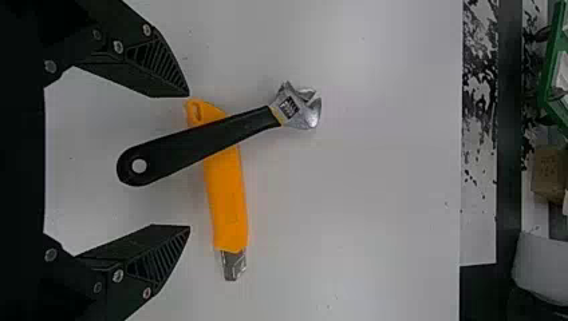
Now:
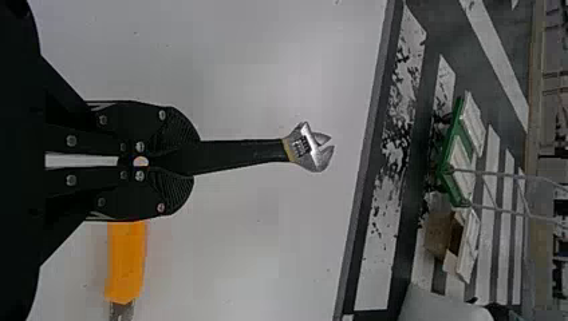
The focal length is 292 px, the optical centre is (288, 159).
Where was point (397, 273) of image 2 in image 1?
[502, 223]
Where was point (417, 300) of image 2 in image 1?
[533, 249]
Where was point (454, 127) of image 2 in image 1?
[556, 42]
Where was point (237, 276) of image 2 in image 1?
[346, 214]
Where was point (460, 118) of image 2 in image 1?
[563, 29]
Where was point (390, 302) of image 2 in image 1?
[499, 256]
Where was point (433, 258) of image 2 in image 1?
[546, 203]
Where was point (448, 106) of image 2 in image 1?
[541, 19]
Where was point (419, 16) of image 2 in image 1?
out of view
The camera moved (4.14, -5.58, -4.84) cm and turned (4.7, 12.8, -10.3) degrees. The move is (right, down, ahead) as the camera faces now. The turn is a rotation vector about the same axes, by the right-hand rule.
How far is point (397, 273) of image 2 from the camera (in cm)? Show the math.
In image 1: (502, 223)
Lens distortion: small
Corrected for the turn = (502, 223) rotated by (-4.7, -12.8, 10.3) degrees = (404, 268)
Shift in x = 404 − 397 = 7 px, too small to triangulate
Estimated depth ≈ 212.8 cm
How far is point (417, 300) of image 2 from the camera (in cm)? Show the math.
In image 1: (533, 249)
Lens distortion: small
Corrected for the turn = (533, 249) rotated by (-4.7, -12.8, 10.3) degrees = (425, 294)
Shift in x = 425 − 417 = 8 px, too small to triangulate
Estimated depth ≈ 209.8 cm
